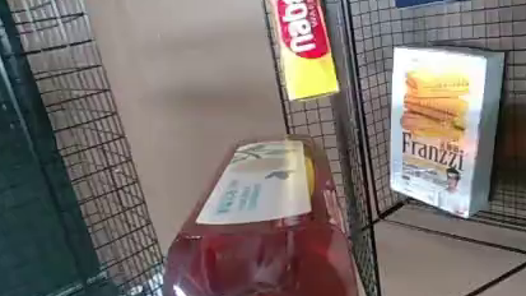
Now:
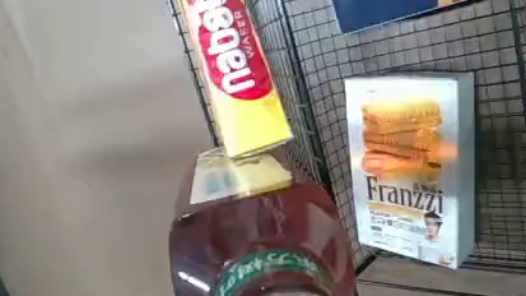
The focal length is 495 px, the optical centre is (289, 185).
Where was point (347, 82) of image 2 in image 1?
[396, 50]
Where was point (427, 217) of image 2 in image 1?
[448, 172]
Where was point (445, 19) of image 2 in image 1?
[485, 4]
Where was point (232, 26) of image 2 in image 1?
[303, 1]
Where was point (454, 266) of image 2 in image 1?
[465, 215]
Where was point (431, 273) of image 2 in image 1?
[445, 220]
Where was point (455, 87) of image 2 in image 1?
[484, 65]
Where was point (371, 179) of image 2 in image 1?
[406, 135]
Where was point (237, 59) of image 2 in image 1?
[304, 27]
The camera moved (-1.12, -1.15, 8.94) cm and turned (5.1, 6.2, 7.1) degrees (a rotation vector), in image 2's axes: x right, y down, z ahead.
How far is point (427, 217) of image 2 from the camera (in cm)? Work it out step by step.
In image 1: (448, 172)
Lens distortion: small
Without the rotation = (448, 172) rotated by (-5.1, -6.2, -7.1) degrees = (391, 200)
Shift in x = 391 - 427 = -36 px
Pixels from centre = 391 - 289 = 102 px
Depth = (focal length * move right - pixels from centre * move ahead) / shift = (495 * (-1.12) - 102 * 8.94) / (-36) = (-554.4 - 911.88) / (-36) = -1466.28 / (-36) = 40.7 cm
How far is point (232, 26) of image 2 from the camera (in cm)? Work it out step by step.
In image 1: (303, 1)
Lens distortion: small
Without the rotation = (303, 1) rotated by (-5.1, -6.2, -7.1) degrees = (230, 52)
Shift in y = 52 - 26 = 26 px
Pixels from centre = 52 - 185 = -133 px
Depth = (focal length * move down - pixels from centre * move ahead) / shift = (495 * (-1.15) - (-133) * 8.94) / 26 = (-569.25 - (-1189.02)) / 26 = 619.77 / 26 = 23.8 cm
